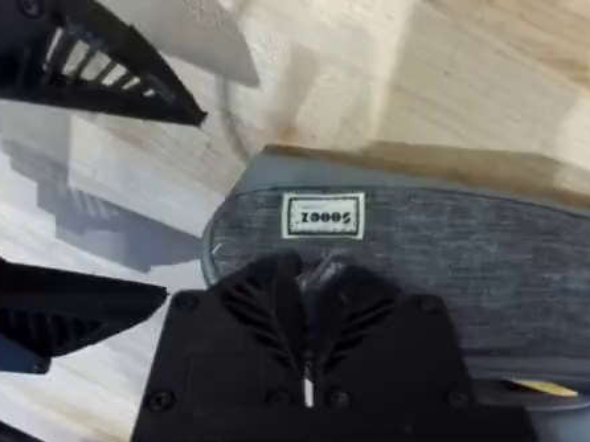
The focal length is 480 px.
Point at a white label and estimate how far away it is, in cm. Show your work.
Pixel: (319, 216)
Endpoints: (281, 215), (364, 215)
Apparent size = 364 - 281 = 83 px
Actual size ≈ 3.8 cm
Distance = focal length · actual size / apparent size = 480 · 3.8 / 83 = 22.0 cm
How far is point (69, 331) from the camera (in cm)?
22.7
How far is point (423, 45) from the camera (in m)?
0.213
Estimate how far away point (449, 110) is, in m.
0.224
